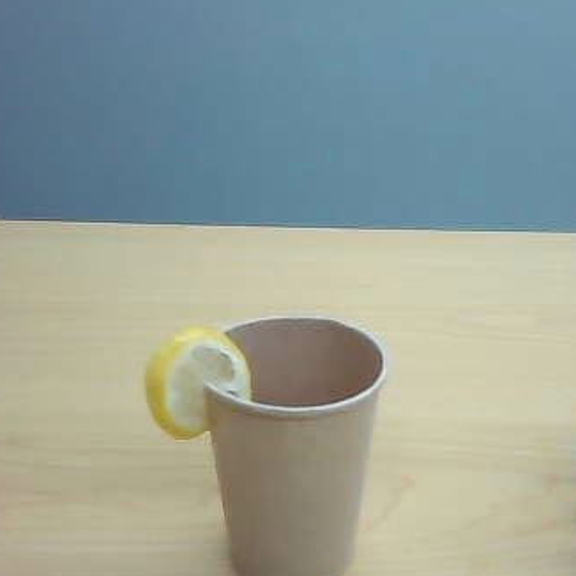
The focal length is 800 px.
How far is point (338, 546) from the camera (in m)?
0.324
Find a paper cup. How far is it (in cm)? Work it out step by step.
Location: (292, 446)
Opposite edges: (213, 437), (366, 465)
Apparent span = √((366 − 213)² + (465 − 437)²) = 156 px
Physical span ≈ 6.0 cm
Distance from the camera = focal length × physical span ÷ apparent span = 800 × 6.0 ÷ 156 = 30.8 cm
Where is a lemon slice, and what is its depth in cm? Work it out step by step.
Location: (197, 359)
Opposite edges: (151, 411), (237, 346)
Apparent span = √((237 − 151)² + (411 − 346)²) = 108 px
Physical span ≈ 4.0 cm
Distance from the camera = focal length × physical span ÷ apparent span = 800 × 4.0 ÷ 108 = 29.6 cm
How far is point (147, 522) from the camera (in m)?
0.360
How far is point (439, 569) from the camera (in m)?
0.338
